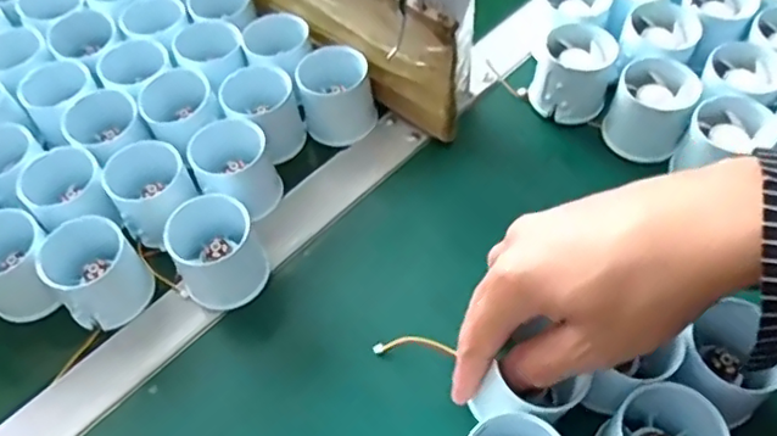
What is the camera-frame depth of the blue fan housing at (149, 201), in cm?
45.9
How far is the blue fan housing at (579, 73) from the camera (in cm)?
49.9
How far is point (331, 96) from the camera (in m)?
0.477
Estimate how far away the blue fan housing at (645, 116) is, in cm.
47.1
